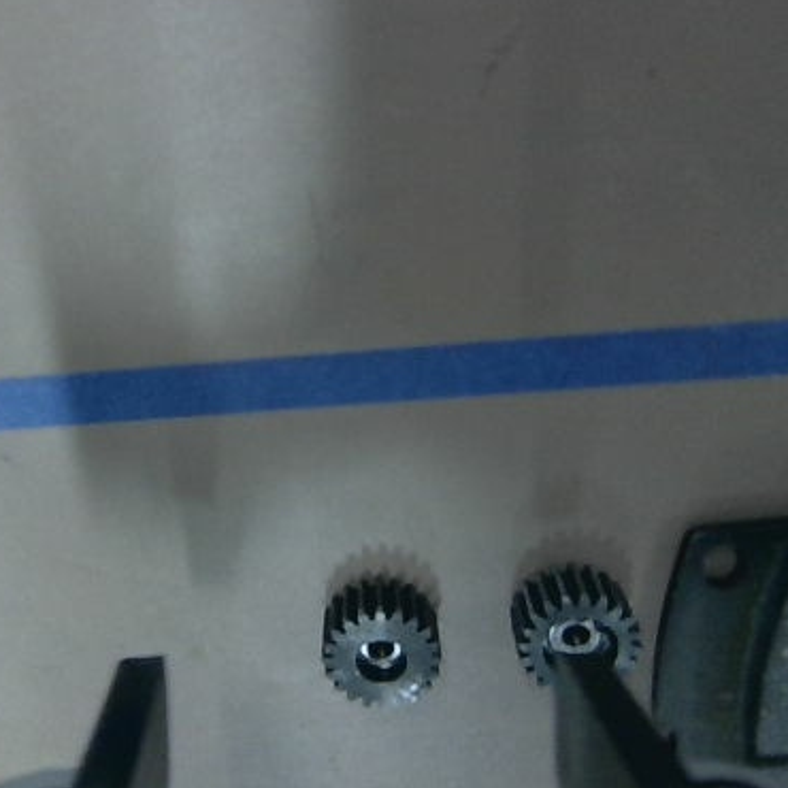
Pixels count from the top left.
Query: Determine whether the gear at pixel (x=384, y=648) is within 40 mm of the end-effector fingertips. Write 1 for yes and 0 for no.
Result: 1
